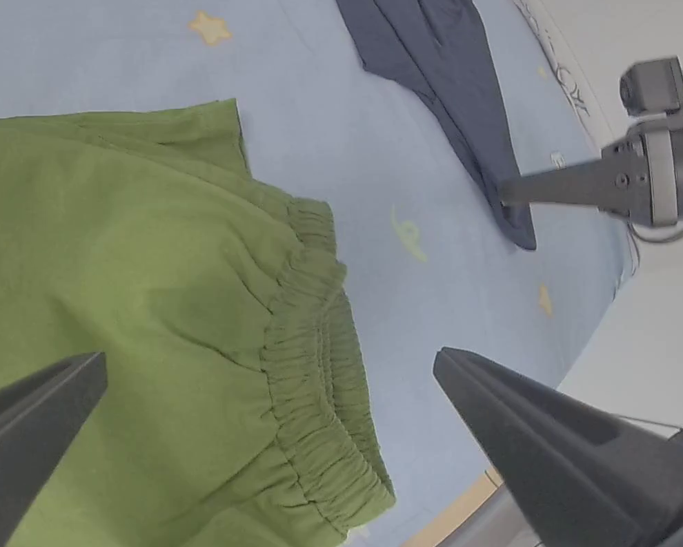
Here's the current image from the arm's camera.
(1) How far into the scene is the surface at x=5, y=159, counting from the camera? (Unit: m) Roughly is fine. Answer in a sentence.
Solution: The estimated depth of the surface at x=5, y=159 from the camera is 0.12 meters.
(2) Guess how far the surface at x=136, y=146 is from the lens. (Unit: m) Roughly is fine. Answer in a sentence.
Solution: The surface at x=136, y=146 has a depth from the camera of 0.17 meters.
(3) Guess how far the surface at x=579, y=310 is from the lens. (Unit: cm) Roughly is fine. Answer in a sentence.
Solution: Along the camera's viewing axis, the surface at x=579, y=310 is 46 centimeters out.
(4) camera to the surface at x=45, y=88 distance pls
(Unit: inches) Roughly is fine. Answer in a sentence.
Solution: From where the picture was taken, the surface at x=45, y=88 is about 6 inches away.
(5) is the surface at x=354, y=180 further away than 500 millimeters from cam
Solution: no
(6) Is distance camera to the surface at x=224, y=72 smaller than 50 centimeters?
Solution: yes
